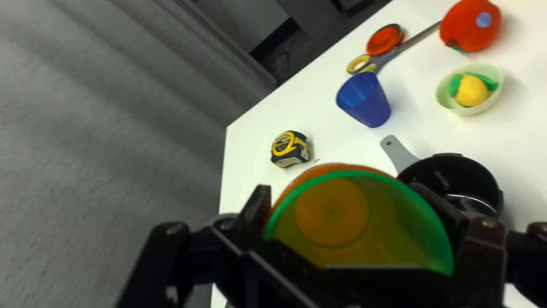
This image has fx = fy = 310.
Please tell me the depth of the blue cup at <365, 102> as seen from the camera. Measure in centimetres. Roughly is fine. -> 51 centimetres
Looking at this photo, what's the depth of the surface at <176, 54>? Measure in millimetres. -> 1730 millimetres
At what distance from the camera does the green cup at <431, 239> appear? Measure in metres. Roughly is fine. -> 0.14 metres
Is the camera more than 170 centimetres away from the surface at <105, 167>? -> no
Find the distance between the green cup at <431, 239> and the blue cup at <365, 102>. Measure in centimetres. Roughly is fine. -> 40 centimetres
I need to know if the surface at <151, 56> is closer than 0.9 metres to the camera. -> no
